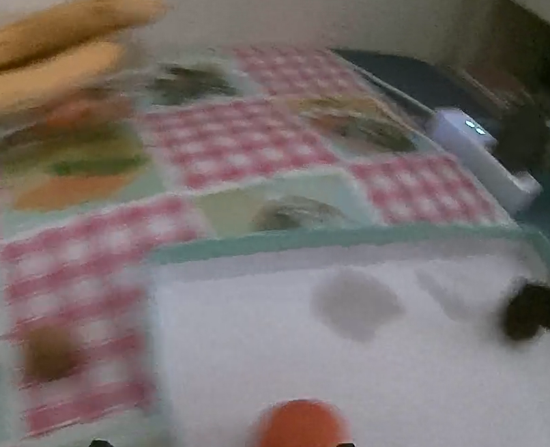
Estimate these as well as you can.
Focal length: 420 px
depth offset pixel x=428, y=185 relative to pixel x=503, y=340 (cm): 8.6
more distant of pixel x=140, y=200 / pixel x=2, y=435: pixel x=140, y=200
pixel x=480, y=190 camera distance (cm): 34.8
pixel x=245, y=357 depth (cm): 20.2
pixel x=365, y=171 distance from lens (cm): 32.2
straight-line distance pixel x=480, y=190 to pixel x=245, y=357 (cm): 26.9
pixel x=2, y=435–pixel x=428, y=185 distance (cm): 33.9
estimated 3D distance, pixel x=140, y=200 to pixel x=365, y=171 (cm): 16.9
